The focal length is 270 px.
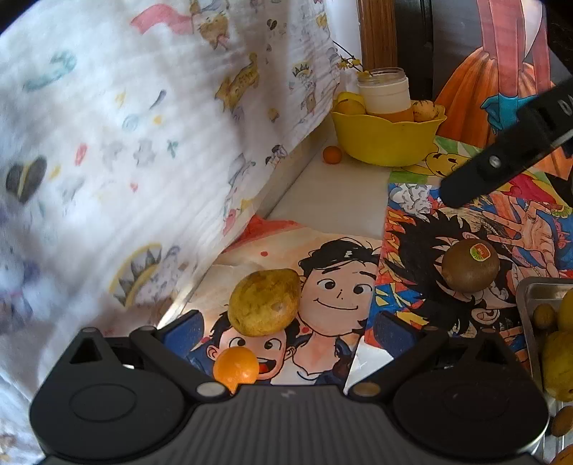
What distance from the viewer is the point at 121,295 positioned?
0.10m

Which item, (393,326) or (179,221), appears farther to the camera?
(179,221)

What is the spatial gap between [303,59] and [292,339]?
1.072 ft

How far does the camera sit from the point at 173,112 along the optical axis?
0.353 feet

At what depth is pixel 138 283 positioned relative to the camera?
113 mm

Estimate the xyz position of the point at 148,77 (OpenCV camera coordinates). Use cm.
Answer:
(-6.2, -7.5, 8.7)

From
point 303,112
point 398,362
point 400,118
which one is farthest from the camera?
point 400,118

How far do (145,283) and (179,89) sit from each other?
9.9 cm

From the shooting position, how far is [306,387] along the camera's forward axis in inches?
2.39

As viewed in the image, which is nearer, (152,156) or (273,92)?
(152,156)

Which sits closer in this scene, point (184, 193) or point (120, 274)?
point (120, 274)

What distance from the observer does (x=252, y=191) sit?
0.26 meters

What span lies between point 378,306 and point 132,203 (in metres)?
0.20

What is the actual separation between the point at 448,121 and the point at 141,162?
83.9 centimetres

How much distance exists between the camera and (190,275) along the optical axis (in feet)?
0.59

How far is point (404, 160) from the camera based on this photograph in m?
0.38

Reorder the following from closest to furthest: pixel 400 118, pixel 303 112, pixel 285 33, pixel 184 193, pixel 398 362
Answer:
1. pixel 398 362
2. pixel 184 193
3. pixel 285 33
4. pixel 303 112
5. pixel 400 118

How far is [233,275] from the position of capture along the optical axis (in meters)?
0.26

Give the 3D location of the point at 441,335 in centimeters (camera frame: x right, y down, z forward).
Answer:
(5.8, 3.3, 8.5)

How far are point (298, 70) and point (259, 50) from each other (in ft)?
0.42

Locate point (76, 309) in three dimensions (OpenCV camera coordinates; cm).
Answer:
(-8.7, 2.5, 8.0)

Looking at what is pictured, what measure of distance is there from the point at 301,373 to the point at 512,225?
13.17 inches

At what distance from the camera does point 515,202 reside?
0.28m
